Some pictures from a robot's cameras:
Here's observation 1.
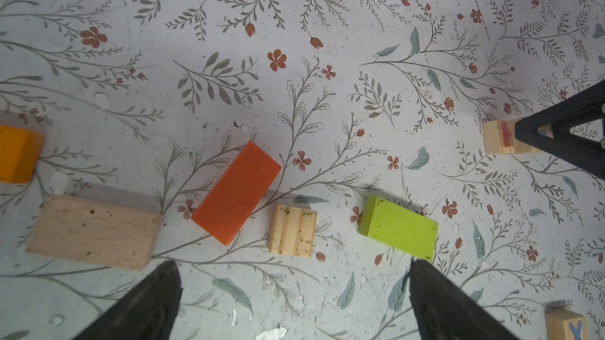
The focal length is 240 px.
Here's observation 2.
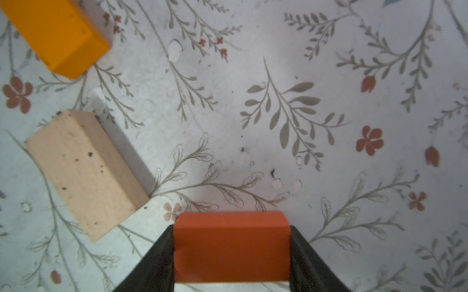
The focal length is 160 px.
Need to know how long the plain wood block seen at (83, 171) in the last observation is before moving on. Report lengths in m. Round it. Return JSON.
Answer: {"result_m": 0.06}
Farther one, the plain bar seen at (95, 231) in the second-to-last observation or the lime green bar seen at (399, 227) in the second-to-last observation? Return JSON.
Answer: {"result": "lime green bar"}
